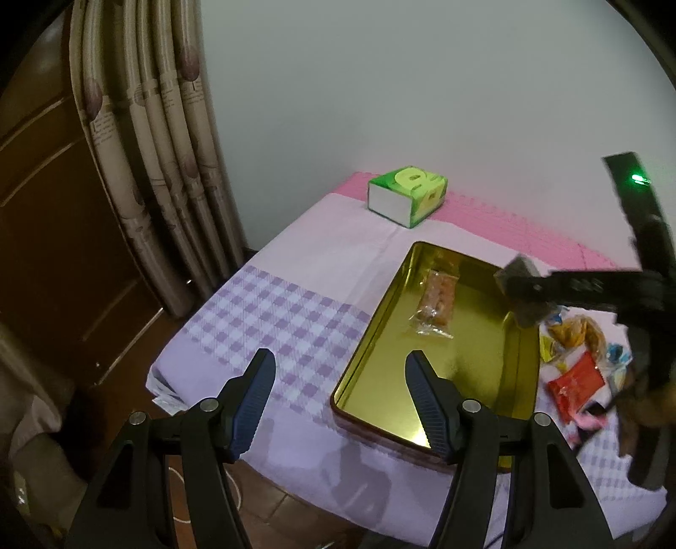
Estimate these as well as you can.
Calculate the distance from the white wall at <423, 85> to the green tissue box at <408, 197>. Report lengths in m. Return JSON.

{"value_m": 0.268}

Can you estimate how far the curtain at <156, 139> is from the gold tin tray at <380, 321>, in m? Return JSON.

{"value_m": 0.800}

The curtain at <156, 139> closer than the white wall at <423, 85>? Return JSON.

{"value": false}

